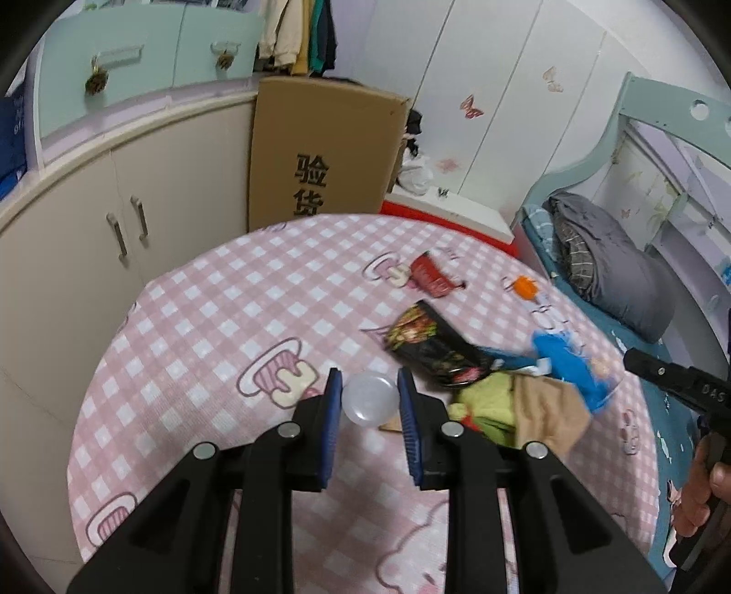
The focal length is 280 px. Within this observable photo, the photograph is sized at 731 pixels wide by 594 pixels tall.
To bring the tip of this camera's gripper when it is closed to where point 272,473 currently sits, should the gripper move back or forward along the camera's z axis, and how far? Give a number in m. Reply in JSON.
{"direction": "back", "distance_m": 0.070}

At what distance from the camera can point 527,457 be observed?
0.060 metres

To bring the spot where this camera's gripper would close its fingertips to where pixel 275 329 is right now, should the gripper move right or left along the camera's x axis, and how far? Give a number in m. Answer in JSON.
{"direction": "left", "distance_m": 0.064}

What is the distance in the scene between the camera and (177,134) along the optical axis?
1.391 feet

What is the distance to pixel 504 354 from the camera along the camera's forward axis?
0.186 meters

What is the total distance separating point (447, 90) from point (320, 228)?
1.310 m

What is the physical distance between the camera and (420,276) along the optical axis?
0.817 feet

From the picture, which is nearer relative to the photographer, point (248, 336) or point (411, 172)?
point (248, 336)

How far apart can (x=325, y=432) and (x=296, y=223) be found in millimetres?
244

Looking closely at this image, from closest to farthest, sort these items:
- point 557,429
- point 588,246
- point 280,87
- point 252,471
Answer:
point 252,471 → point 557,429 → point 280,87 → point 588,246

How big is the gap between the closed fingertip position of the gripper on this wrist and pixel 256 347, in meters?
0.087

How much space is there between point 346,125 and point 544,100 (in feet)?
3.757

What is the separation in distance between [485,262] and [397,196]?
3.172 ft

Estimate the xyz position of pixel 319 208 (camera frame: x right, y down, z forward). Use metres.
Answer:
(-0.158, -0.313, 0.863)

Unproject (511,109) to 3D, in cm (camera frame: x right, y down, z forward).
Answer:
(72.8, -99.2, 103.1)

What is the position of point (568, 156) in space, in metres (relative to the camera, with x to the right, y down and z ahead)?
(1.113, -0.826, 1.098)

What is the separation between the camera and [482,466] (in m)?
0.061

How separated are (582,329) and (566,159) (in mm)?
1440

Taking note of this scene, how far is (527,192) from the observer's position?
132.2 centimetres

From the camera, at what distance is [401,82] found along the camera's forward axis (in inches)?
41.37

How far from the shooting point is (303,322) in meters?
0.199

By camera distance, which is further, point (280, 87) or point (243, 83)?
point (243, 83)

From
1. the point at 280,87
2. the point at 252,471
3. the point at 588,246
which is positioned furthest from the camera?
the point at 588,246

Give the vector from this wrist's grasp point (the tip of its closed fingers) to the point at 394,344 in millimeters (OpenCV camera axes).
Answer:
(19, -8, 62)

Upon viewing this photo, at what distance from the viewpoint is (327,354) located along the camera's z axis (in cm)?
18.6

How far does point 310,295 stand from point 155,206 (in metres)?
0.522

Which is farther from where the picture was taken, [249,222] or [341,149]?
[249,222]
